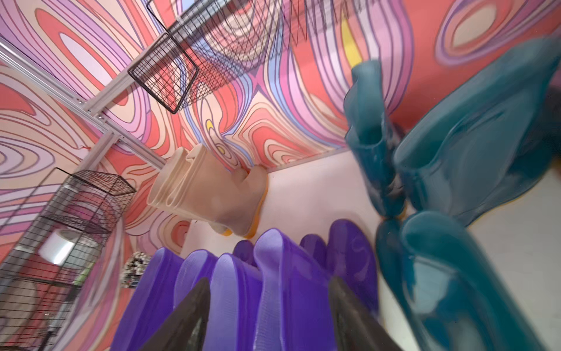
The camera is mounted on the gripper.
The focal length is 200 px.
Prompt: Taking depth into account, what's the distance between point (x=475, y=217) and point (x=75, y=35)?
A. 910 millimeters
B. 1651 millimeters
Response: A

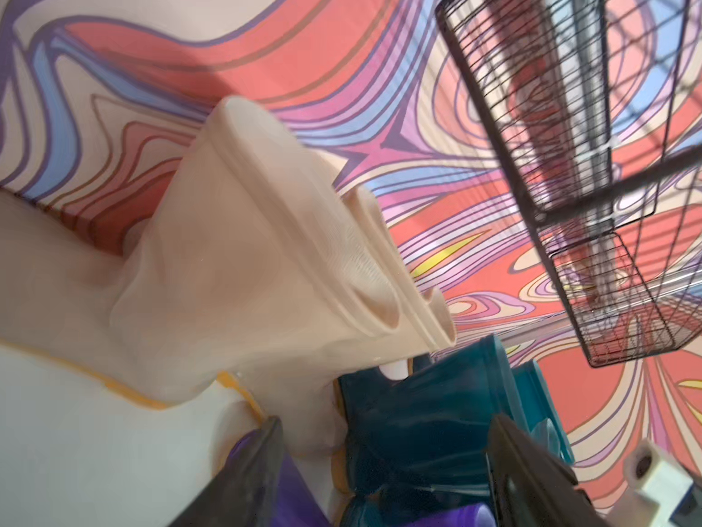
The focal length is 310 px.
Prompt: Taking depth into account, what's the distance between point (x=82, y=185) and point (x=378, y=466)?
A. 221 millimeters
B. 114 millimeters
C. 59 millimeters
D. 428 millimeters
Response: D

